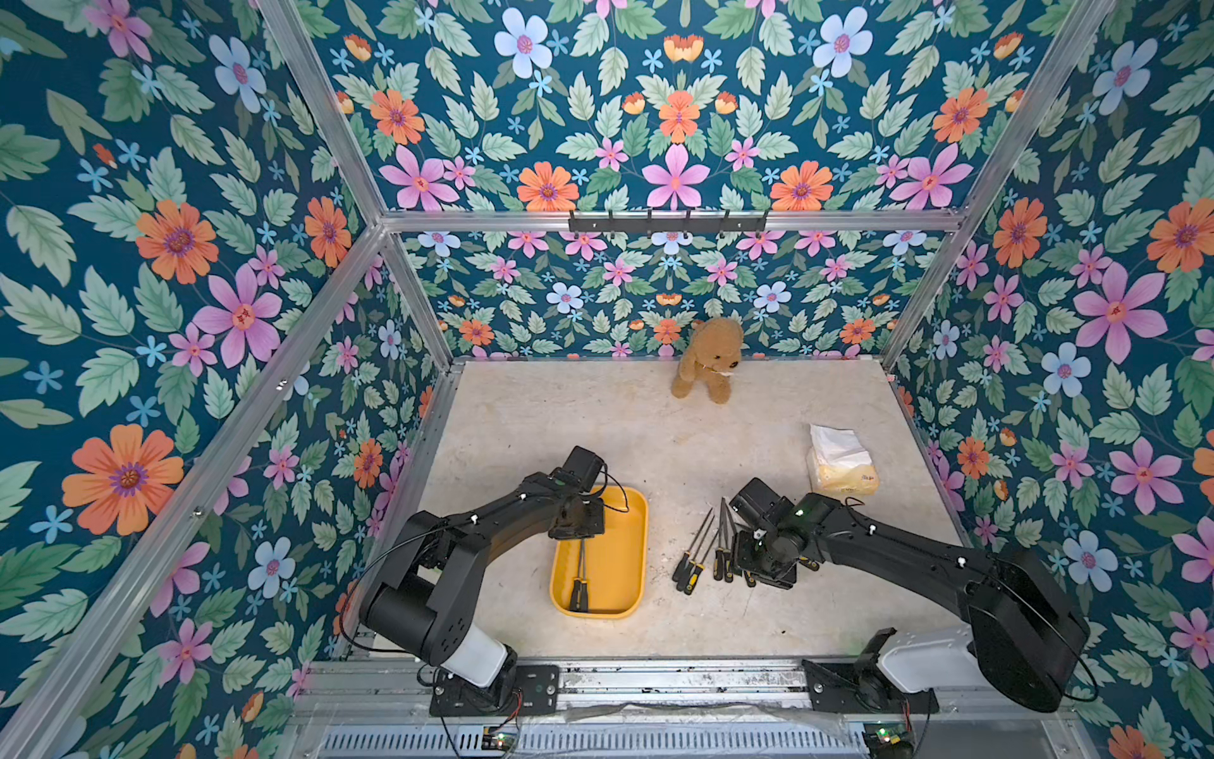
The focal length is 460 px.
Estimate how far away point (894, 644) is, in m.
0.64
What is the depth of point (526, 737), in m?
0.72
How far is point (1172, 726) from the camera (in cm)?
60.6
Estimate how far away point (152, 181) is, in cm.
53.8
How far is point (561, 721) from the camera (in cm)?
72.4
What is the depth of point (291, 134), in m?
0.74
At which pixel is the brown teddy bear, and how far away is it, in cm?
(712, 356), 101.8 cm
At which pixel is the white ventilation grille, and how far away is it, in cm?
(336, 742), 71.4 cm
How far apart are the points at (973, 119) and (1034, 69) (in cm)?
9.6
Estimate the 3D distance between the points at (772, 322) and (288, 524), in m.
1.08
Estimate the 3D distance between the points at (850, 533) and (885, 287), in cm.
75.7
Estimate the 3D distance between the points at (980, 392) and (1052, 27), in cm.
60.9
